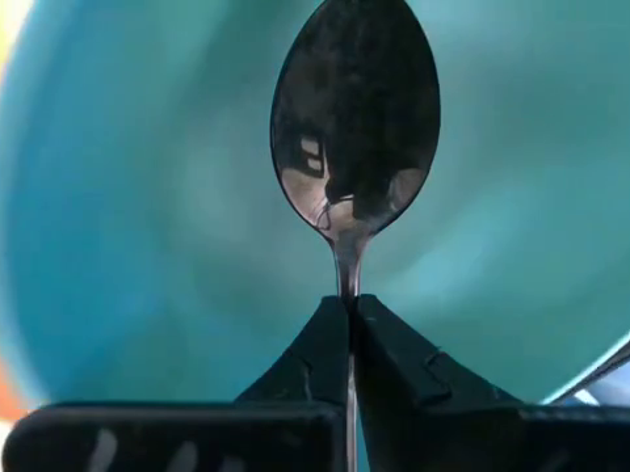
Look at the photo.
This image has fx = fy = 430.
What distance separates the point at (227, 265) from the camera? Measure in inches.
The camera is 5.2 in from the point at (227, 265).

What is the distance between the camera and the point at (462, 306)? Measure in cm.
Roughly 14.7 cm.

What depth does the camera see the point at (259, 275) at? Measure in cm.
Approximately 13.9 cm.

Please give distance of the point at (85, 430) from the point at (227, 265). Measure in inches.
About 3.9 in apart.

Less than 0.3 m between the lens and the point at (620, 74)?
Yes

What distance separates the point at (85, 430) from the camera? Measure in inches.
It's 1.3 in away.

